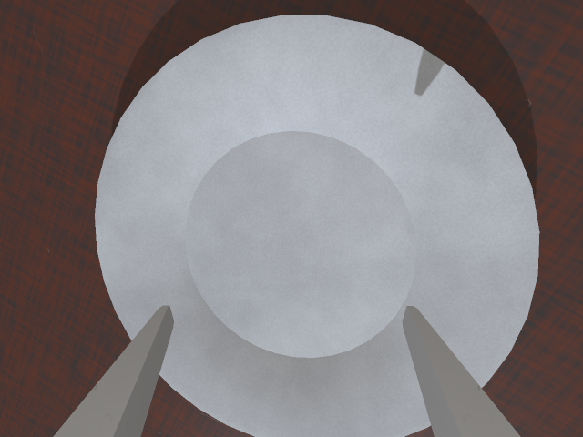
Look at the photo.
Comparing how far the point at (63,294) and the point at (181,63) are from the camera, the farther is the point at (63,294).
Seen from the camera, the plate at (314,225) lies at a depth of 14.9 centimeters.
Comparing the point at (14,351) and the point at (542,210), the smaller distance from the camera belongs to the point at (542,210).
The Euclidean distance from the plate at (314,225) to the point at (63,294) measures 14.8 centimeters.
From the point at (300,404) to the point at (368,147) it is 11.9 centimeters.
